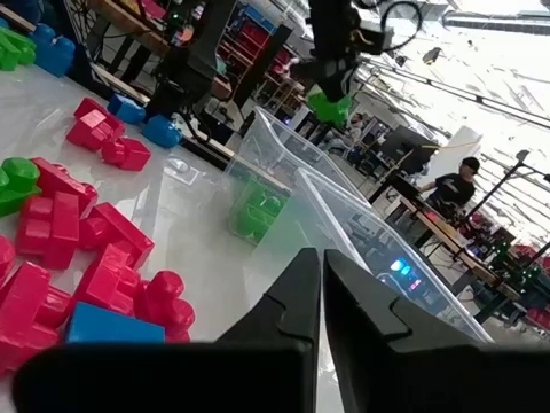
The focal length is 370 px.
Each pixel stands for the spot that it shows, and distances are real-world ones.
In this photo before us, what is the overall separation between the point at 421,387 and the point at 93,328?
22.8 centimetres

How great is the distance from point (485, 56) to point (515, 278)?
304.3cm

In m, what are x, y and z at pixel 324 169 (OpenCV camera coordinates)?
(0.094, -0.070, 0.699)

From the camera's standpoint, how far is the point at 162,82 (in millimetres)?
672

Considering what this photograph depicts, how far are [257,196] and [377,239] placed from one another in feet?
0.591

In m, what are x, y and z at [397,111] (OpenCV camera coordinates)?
(1.787, -1.382, 5.390)

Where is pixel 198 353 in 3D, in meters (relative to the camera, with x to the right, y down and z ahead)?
(-0.007, 0.014, 0.035)

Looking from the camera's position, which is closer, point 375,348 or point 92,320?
point 375,348

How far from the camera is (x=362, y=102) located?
5416 mm

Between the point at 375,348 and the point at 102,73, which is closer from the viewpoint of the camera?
the point at 375,348

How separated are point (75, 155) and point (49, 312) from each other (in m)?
0.282

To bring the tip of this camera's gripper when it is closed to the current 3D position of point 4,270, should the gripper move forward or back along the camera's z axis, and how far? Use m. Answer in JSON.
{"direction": "forward", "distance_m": 0.120}

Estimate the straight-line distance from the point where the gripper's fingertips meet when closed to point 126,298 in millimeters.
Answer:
222

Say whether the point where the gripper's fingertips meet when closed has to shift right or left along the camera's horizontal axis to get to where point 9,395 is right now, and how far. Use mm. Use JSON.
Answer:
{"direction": "left", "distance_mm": 155}

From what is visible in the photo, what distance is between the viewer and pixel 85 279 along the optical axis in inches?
10.76

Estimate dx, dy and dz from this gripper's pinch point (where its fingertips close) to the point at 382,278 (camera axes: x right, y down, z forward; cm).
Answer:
(13.5, 7.9, 39.4)

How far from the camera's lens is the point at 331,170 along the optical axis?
27.04 inches

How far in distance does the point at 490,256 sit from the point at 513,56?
2566 millimetres

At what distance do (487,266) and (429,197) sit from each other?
0.914 meters

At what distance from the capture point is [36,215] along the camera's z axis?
29.4 centimetres

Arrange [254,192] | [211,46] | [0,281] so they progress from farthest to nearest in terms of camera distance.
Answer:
1. [211,46]
2. [254,192]
3. [0,281]

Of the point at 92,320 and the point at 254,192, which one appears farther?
the point at 254,192

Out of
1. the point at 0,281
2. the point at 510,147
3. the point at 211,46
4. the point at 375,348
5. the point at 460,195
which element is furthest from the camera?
the point at 510,147

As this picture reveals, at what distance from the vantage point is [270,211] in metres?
0.542

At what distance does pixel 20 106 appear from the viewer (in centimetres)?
46.6

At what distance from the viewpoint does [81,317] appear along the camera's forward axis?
0.755 ft

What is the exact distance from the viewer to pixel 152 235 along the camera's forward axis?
413 millimetres
